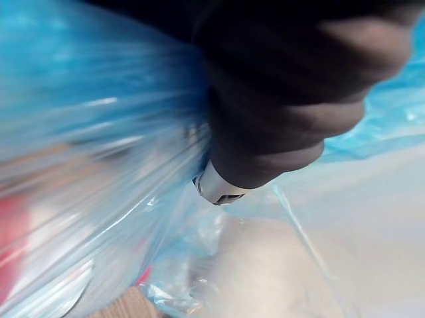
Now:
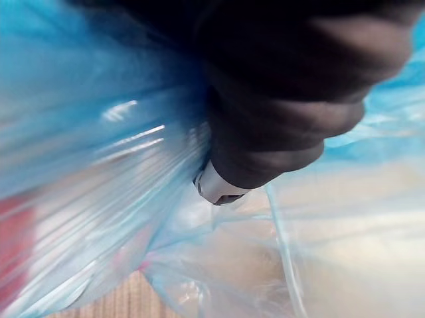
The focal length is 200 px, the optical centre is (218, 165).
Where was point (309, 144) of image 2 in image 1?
on the gripper
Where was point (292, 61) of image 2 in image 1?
on the gripper
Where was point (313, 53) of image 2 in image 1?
on the gripper
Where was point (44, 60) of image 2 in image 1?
out of view
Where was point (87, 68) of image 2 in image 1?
out of view
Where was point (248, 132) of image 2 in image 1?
moved
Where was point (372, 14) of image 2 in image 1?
on the gripper
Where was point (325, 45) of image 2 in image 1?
on the gripper
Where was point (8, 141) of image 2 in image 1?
out of view
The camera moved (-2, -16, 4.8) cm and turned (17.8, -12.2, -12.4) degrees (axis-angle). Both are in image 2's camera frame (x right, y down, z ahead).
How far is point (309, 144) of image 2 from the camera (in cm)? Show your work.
In image 1: it moves with the camera, so can't triangulate
Estimated depth ~ 9.0 cm
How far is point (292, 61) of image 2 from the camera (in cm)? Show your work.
In image 1: it moves with the camera, so can't triangulate
Estimated depth ~ 6.7 cm
